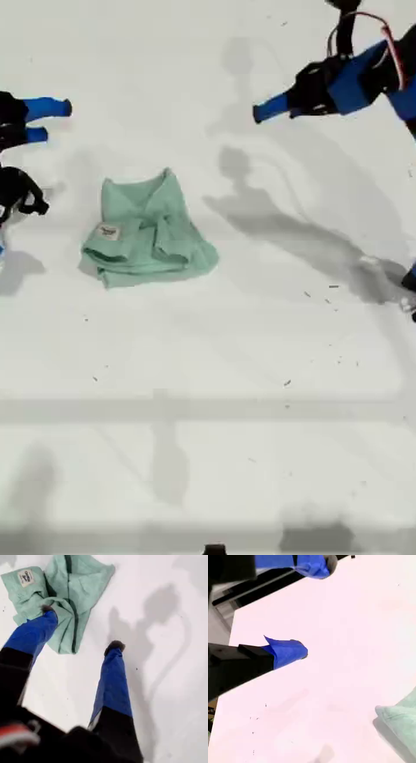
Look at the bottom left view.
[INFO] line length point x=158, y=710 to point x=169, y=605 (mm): 156
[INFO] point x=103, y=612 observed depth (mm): 328
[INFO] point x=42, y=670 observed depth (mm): 413
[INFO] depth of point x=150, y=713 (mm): 332
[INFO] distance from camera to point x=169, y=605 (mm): 290
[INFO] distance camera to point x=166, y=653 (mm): 307
